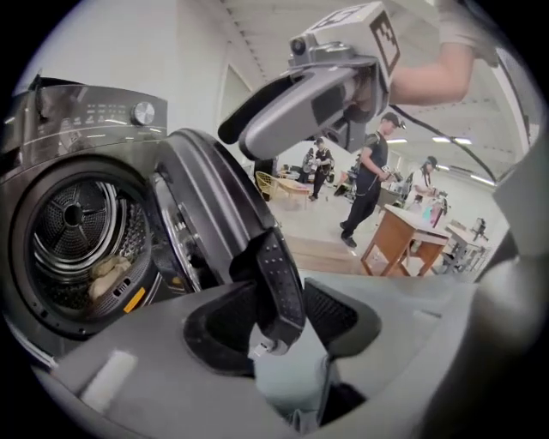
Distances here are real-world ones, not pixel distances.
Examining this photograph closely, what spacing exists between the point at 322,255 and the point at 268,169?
185.0cm

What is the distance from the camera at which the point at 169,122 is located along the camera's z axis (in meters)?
0.777

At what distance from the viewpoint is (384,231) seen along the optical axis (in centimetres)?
90.0

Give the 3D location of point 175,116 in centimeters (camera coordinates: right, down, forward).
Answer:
(-90.6, -93.6, 80.8)

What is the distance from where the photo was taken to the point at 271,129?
2.69 inches

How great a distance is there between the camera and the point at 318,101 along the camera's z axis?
0.203ft

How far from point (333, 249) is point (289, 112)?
1347mm

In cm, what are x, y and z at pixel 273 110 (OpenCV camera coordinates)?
(-0.1, -6.6, 6.5)

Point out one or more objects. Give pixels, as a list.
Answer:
- drum (78, 227)

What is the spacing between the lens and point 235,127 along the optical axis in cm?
11.1

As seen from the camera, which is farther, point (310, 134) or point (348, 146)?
point (348, 146)

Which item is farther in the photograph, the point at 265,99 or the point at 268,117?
the point at 265,99

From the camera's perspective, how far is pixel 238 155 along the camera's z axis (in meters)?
2.848

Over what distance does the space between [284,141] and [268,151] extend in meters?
0.013

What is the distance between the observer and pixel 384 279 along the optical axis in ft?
2.390

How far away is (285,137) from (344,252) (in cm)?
137.3

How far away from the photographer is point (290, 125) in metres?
0.070

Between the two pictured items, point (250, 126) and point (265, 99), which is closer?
point (250, 126)
